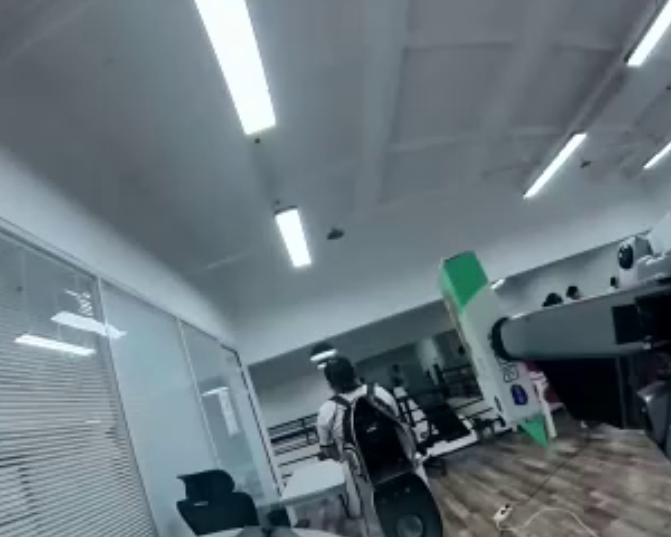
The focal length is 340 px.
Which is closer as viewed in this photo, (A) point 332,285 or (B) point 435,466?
(B) point 435,466

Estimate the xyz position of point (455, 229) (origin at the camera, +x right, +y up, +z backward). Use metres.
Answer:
(1.820, 0.632, -5.337)

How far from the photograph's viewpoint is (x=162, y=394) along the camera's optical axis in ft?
6.279

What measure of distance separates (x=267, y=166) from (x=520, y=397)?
3.620m

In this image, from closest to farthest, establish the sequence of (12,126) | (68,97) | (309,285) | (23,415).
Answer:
(23,415), (12,126), (68,97), (309,285)

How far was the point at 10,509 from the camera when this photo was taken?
0.543 meters

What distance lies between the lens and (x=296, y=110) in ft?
10.202

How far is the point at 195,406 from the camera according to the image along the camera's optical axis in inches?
93.11

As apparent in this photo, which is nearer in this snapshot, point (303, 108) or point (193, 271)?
point (303, 108)

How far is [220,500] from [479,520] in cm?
206.2

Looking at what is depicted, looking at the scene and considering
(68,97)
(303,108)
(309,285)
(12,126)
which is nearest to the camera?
(12,126)

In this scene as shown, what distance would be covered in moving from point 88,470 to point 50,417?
0.293 m

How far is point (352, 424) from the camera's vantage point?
1.606 meters

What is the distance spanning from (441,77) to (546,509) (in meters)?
3.848

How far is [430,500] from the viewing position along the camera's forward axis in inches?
58.04

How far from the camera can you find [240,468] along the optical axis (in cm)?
275.8

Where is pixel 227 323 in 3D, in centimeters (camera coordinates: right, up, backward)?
(-148.2, -71.9, -444.5)

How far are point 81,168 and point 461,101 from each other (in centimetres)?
372.9

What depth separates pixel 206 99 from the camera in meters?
2.532

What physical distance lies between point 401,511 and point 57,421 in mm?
1714

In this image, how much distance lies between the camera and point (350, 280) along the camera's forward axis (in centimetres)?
503.4

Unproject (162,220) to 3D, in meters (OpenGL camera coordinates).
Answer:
(-1.727, 0.564, -3.231)

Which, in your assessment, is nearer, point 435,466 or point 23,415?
point 23,415
